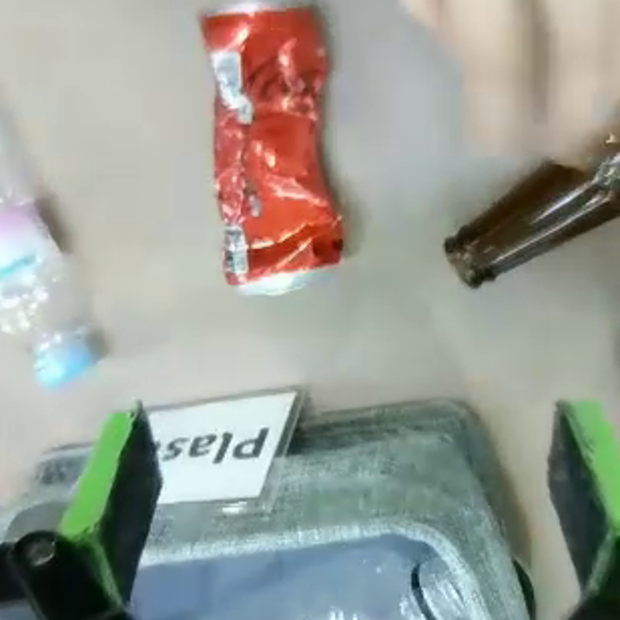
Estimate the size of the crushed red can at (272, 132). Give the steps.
Physical span: about 12.4 cm
Endpoints: (261, 4), (286, 289)
Span in pixels = sqrt((286 - 261)^2 + (289 - 4)^2) = 286 px
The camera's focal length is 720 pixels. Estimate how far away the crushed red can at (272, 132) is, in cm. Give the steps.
Distance = focal length * physical span / span in pixels = 720 * 12.4 / 286 = 31.2 cm
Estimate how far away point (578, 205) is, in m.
0.274
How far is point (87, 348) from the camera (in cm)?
38.3
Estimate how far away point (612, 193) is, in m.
0.267
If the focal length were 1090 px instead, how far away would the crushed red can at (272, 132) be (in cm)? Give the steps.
Distance = focal length * physical span / span in pixels = 1090 * 12.4 / 286 = 47.3 cm
